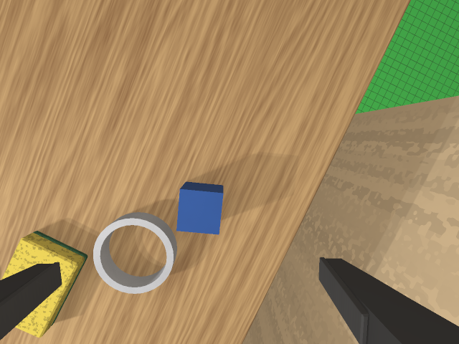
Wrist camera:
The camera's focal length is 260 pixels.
(1) For the sponge @ (46, 253), what's the left/right correction for the gripper? Reply in plain English.
Solution: The horizontal offset in the image from the tool tip to the sponge @ (46, 253) is 19.1cm left.
(2) to reach the roll of tape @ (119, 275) do the jaws go right?
Solution: Nope
(3) How far would my fingertips travel in a straight line to get to the cube @ (200, 208)? Reply in plain English.
Solution: Straight-line range from the fingertips to the cube @ (200, 208): 16.9cm.
(4) Left or right of the gripper: the spot at pixel (54, 49)? Reply in plain English.
Solution: To reach the spot at pixel (54, 49), the hand has to go left.
(5) the move, not forward, that aims the claw at the spot at pixel (19, 125)? Reply in plain English.
Solution: Lining the jaws up with the spot at pixel (19, 125) requires a translation of 22.6cm left and 6.4cm up.
